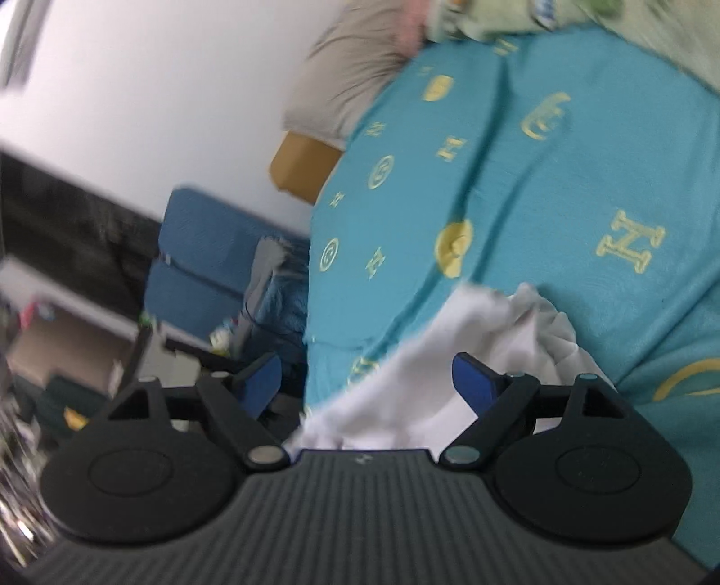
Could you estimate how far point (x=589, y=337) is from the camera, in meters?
Roughly 0.183 meters.
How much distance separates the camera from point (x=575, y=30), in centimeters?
Roughly 27.6 centimeters.
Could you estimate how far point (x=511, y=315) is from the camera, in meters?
Roughly 0.189 meters.
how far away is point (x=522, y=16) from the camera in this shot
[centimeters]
Roughly 32.9 centimeters.
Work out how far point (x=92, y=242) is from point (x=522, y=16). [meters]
Roughly 2.064 meters.
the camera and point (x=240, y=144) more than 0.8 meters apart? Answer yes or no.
Yes.
